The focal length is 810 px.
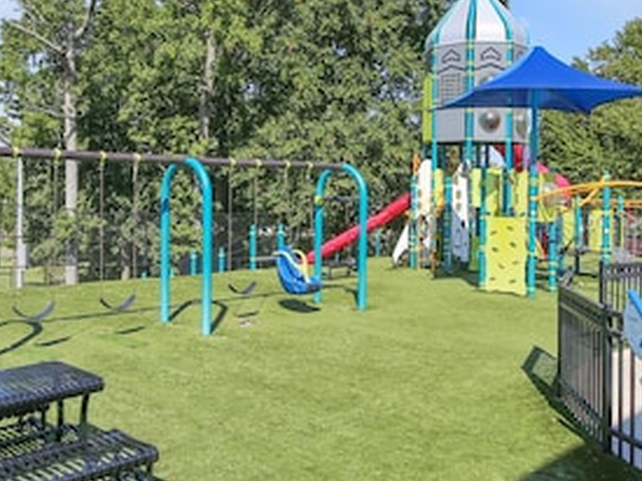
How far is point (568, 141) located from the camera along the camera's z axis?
38.7 m

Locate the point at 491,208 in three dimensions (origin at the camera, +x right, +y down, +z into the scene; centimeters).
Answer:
(384, -77, 1892)

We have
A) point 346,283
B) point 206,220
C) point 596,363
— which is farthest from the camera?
point 346,283

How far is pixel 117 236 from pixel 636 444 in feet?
83.7

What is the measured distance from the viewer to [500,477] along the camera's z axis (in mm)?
6197

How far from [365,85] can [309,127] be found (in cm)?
323

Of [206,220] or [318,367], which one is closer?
[318,367]

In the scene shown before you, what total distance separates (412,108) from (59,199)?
1404cm

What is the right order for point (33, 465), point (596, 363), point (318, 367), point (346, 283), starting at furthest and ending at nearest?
1. point (346, 283)
2. point (318, 367)
3. point (596, 363)
4. point (33, 465)

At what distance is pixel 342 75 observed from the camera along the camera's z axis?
3067 cm

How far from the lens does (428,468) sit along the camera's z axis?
6329 millimetres

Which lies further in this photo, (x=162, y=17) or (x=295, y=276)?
(x=162, y=17)

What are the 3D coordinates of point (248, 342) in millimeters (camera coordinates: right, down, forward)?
(-951, 1278, 10594)

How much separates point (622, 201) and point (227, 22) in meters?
14.2

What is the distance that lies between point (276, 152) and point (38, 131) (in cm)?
862

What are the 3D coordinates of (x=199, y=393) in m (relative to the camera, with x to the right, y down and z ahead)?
(-1.21, 1.48, 8.11)

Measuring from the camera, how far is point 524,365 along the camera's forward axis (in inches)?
383

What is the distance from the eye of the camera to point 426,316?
1303 centimetres

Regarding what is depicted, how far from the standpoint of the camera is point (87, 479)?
4877 mm

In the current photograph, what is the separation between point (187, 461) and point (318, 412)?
1732mm

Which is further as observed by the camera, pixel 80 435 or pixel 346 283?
pixel 346 283

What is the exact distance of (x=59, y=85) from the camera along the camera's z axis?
28630 mm

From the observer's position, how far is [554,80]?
47.8 ft
